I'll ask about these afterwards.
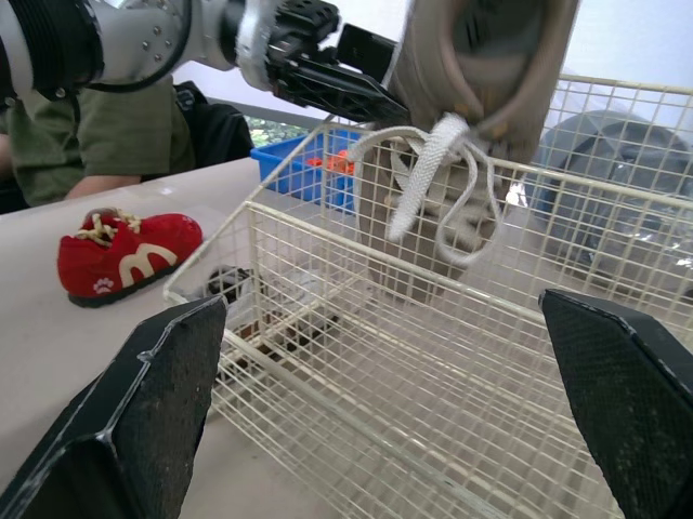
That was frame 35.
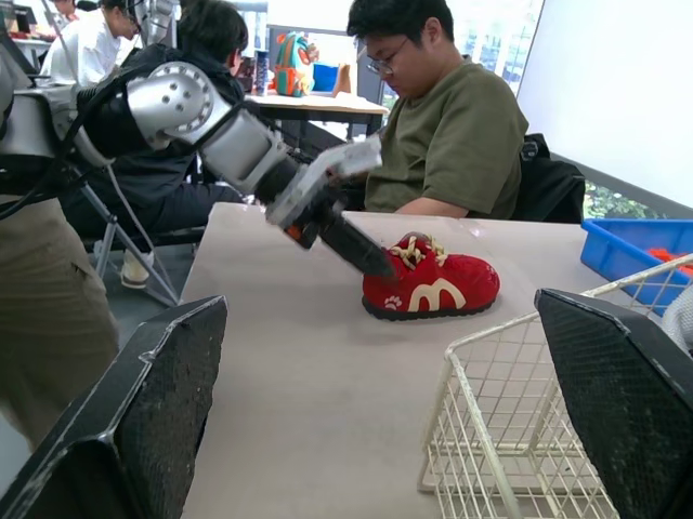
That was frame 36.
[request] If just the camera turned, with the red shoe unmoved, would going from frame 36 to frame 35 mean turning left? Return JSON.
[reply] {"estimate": "no"}
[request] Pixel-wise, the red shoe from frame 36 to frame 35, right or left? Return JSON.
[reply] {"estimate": "left"}
